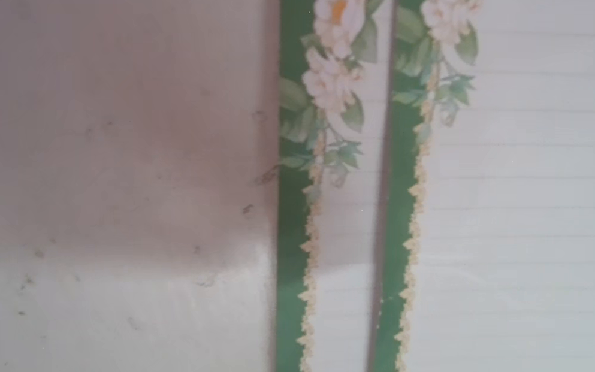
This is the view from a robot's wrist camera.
Q: I'm trying to figure out if point (329, 341) or point (317, 30) is closer to the camera. Which?
A: point (317, 30)
Q: Where along the depth axis is point (383, 199), counting from the camera (cm)? Roughly is fine.
A: about 11 cm
Q: What's the depth of point (327, 284) in this frame (cm)? Roughly is fine.
A: about 13 cm
Q: What's the length of the vector from point (18, 290) to point (317, 30) (cm)? Roughly is fine.
A: about 11 cm
Q: What distance separates point (383, 199) from point (329, 341) (cm)? Roughly is fine.
A: about 5 cm
